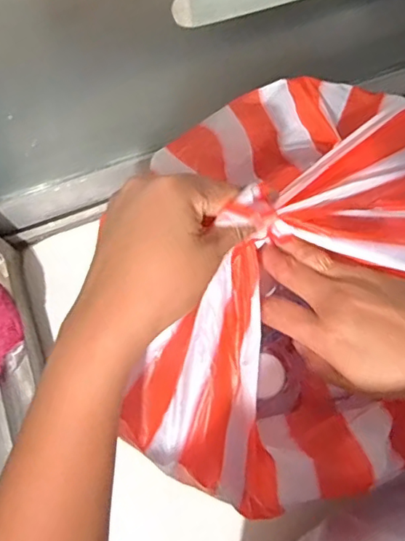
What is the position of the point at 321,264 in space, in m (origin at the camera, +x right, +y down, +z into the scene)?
(0.080, -0.004, 0.355)

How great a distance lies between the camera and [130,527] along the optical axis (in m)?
0.555

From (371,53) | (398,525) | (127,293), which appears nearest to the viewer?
(127,293)

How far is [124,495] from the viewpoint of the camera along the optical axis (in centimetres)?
56.4

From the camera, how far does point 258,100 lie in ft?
1.425

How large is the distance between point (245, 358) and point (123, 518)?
30.3 centimetres

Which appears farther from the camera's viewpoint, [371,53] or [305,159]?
[371,53]

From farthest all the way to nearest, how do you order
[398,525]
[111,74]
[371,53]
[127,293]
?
[371,53]
[111,74]
[398,525]
[127,293]

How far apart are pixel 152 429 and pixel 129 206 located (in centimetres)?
16.8

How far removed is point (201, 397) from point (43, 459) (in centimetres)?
10.8

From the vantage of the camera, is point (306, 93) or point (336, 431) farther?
point (306, 93)

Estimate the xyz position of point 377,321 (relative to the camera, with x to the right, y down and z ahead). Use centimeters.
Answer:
(10.7, 3.1, 32.5)

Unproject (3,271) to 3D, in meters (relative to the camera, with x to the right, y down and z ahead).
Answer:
(-0.214, 0.001, 0.599)

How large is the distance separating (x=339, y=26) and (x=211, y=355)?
0.531 meters

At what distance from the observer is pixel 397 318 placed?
322 millimetres

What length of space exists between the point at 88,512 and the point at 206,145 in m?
0.254

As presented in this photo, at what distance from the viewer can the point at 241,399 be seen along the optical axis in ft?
1.161

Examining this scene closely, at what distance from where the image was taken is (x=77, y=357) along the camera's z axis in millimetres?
274

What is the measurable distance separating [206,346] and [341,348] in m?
0.084

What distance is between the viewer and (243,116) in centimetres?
42.8

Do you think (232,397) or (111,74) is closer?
(232,397)

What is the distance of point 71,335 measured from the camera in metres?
0.276

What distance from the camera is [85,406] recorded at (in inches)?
10.78
